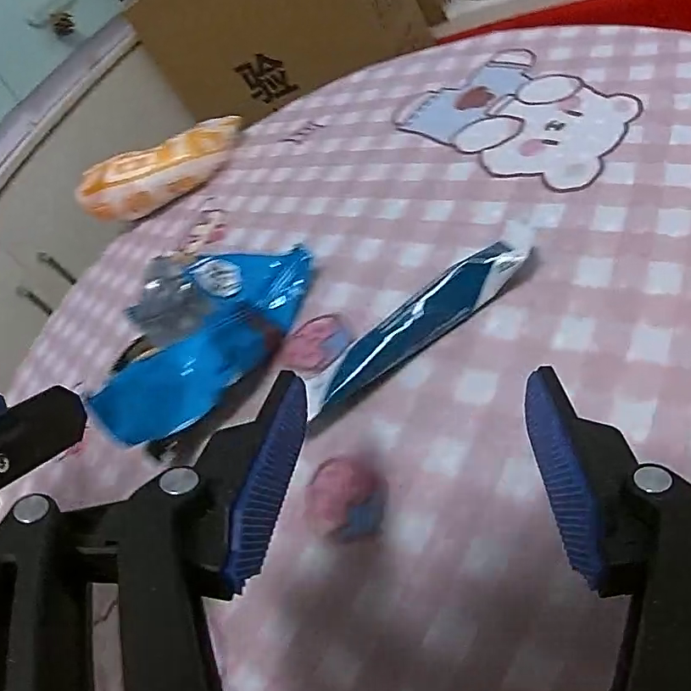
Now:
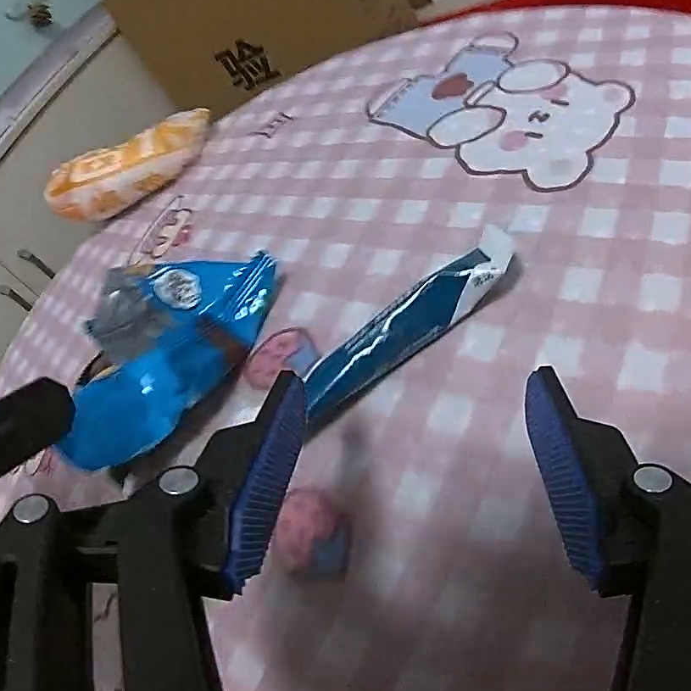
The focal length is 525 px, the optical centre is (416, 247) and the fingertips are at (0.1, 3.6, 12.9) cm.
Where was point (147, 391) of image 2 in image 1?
[186, 373]
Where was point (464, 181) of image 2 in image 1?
[486, 182]
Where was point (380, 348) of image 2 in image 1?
[411, 330]
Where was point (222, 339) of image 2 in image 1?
[261, 324]
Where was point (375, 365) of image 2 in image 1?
[406, 345]
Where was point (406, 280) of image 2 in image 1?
[434, 270]
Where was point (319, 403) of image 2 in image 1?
[353, 380]
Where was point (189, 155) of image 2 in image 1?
[220, 159]
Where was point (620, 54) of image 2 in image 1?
[629, 69]
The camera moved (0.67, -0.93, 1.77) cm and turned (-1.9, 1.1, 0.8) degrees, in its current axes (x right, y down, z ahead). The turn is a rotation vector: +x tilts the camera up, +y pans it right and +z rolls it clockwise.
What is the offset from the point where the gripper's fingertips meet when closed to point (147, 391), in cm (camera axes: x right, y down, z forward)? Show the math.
In image 1: (186, 373)
Lens distortion: too large to triangulate
Depth by eye: about 16.3 cm
Right of the camera: about -9.5 cm
Down from the camera: about 5.1 cm
Offset = (right, down, depth) - fingertips = (-9.5, 5.1, 16.3) - (0.1, 3.6, 12.9) = (-9.6, 1.5, 3.4) cm
If I closed now, would that point be between the fingertips? no
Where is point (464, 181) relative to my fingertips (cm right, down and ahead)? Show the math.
In image 1: (486, 182)
Lens distortion: small
Corrected for the turn = (486, 182) rotated by (1.9, -1.1, -0.8) degrees = (475, 164)
Parallax in y = 164 - 181 = -17 px
Pixels from centre = 164 - 247 = -83 px
Depth = (focal length * move down - pixels from centre * move ahead) / parallax = (525 * (-0.93) - (-83) * 1.77) / (-17) = (-488.25 - (-146.91)) / (-17) = -341.34 / (-17) = 20.1 cm
Right of the camera = (x - centre x) * depth / focal length = (464 - 416) * 20.1 / 525 = 1.8 cm
Down from the camera = (y - centre y) * depth / focal length = (181 - 247) * 20.1 / 525 = -2.5 cm
Offset = (right, down, depth) - fingertips = (1.8, -2.5, 20.1) - (0.1, 3.6, 12.9) = (1.7, -6.1, 7.2) cm
If I closed now, would that point be between the fingertips? no
